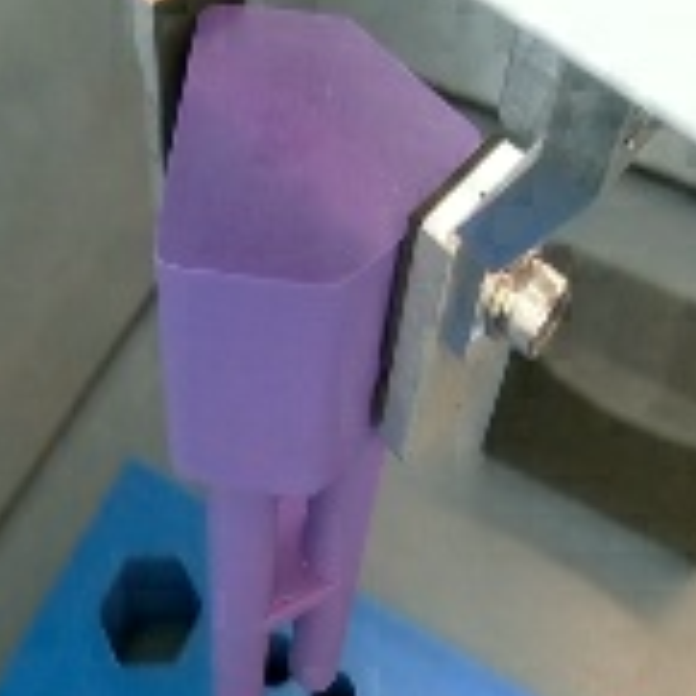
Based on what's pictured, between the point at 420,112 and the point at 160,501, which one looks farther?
the point at 160,501

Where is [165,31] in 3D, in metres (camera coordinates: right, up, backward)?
(-0.036, 0.046, -0.148)

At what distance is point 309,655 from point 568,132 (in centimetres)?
16.6

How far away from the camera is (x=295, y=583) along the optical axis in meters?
0.210

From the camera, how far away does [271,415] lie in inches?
5.40

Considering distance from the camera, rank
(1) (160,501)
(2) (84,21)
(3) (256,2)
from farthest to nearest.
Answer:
(3) (256,2) > (2) (84,21) > (1) (160,501)

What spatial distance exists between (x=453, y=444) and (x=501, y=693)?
5.52 inches

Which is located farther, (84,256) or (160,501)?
(84,256)

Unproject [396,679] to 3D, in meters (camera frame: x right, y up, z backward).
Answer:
(0.019, -0.099, -0.298)

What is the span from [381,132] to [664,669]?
0.987ft

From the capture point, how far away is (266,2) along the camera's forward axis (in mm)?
556

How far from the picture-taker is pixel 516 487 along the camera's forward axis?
16.32 inches

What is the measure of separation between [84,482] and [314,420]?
0.285 meters

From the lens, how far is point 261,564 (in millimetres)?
183

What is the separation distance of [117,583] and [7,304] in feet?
0.465

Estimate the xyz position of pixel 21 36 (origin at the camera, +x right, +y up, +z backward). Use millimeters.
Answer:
(-180, 130, -407)

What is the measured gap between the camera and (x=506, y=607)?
0.376 metres

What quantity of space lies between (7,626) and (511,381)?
0.264 m

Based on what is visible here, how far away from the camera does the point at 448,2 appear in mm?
579

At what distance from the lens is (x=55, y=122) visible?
0.416 m

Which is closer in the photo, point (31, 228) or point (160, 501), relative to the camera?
point (160, 501)

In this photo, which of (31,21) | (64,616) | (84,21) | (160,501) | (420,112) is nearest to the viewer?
(420,112)

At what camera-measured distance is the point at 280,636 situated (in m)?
0.305
